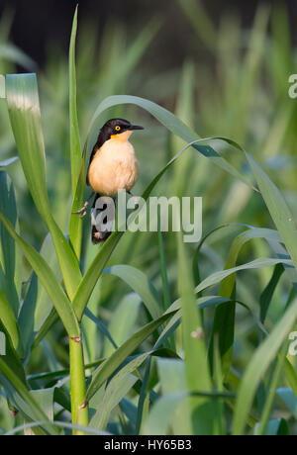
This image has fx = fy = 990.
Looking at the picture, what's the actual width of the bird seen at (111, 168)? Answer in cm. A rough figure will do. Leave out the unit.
7
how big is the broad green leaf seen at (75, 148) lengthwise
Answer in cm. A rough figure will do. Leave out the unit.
33
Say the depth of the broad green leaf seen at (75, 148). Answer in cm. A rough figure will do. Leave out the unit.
127
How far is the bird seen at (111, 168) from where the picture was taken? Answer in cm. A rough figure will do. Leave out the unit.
133
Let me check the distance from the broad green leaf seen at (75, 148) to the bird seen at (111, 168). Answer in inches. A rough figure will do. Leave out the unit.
3
